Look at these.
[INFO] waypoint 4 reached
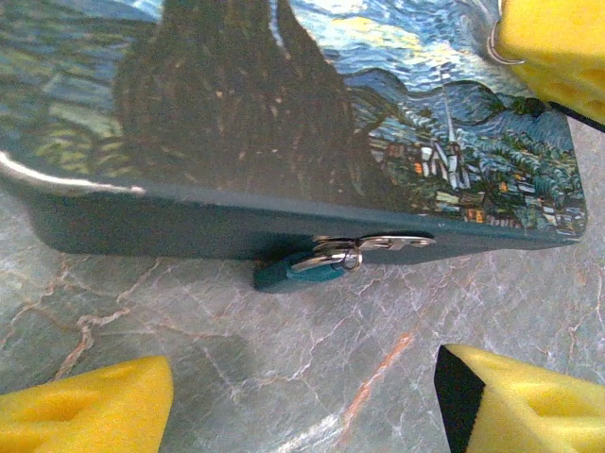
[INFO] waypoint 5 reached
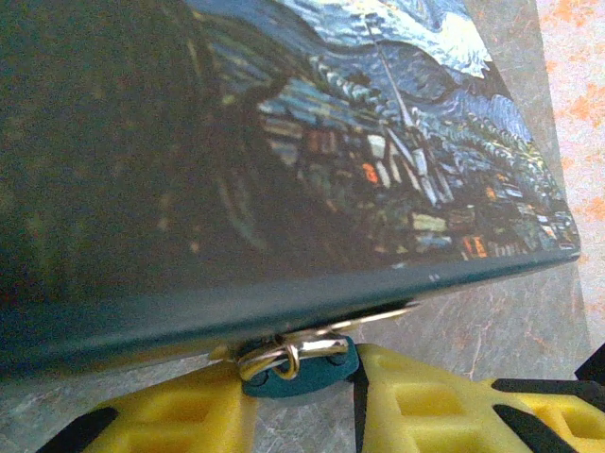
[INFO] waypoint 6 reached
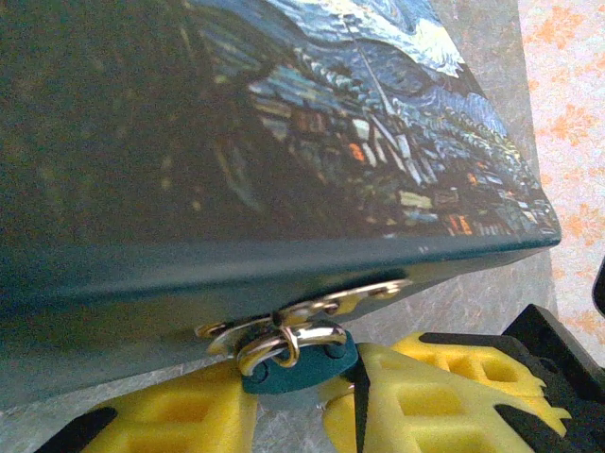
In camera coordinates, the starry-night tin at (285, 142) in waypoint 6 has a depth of 53 mm.
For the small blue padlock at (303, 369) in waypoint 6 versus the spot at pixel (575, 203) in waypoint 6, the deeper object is the spot at pixel (575, 203) in waypoint 6.
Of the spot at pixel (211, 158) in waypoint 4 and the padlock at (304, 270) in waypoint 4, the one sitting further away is the padlock at (304, 270) in waypoint 4.
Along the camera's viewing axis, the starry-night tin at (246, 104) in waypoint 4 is 68 mm out.
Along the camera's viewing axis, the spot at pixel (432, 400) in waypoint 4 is 175 mm out.
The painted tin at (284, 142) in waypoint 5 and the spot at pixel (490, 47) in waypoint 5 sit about 397 mm from each other.
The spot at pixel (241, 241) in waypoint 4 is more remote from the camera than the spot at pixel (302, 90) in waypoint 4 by 29 mm.
